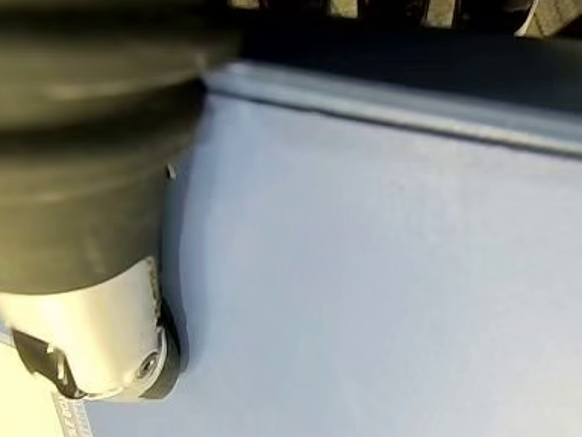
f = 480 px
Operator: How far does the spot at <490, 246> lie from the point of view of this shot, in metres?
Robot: About 0.064 m.
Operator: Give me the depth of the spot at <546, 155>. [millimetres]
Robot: That's 57 mm.
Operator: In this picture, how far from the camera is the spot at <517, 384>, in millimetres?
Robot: The camera is 71 mm from the spot at <517, 384>.
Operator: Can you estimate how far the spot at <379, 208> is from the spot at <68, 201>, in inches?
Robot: That's roughly 1.7 in.
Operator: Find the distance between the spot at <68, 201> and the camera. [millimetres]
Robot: About 65 mm from the camera.
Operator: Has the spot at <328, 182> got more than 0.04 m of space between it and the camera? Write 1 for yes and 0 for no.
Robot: 1
